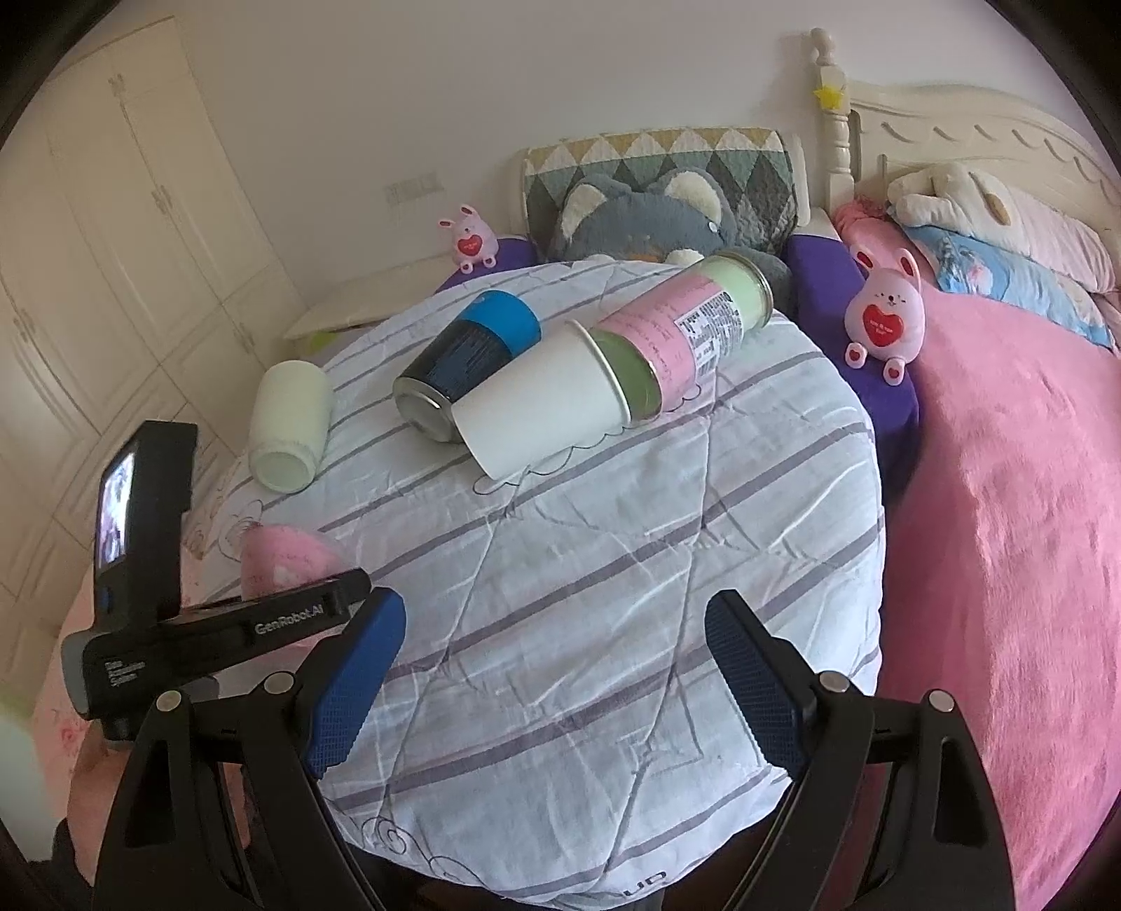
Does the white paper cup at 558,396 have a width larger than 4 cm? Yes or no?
yes
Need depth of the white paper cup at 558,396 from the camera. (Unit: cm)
Around 22.8 cm.
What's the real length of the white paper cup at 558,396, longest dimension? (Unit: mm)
About 87 mm, I think.
